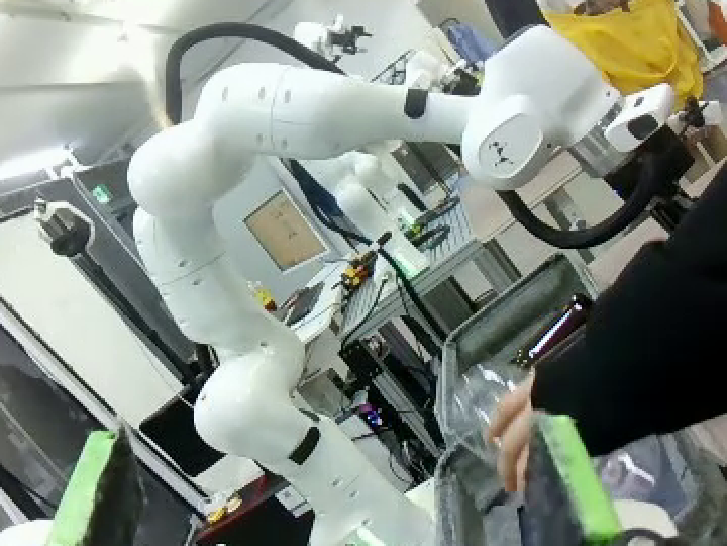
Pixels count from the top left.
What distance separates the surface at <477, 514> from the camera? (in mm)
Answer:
I'd estimate 694 millimetres.
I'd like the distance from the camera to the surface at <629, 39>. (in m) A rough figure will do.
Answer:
That's 2.13 metres.
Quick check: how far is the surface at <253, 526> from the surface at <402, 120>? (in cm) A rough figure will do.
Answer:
They're about 202 centimetres apart.
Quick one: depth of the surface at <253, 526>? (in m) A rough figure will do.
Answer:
Estimated at 2.42 metres.
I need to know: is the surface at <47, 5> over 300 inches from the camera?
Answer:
Nope.
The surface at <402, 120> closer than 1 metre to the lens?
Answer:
Yep.
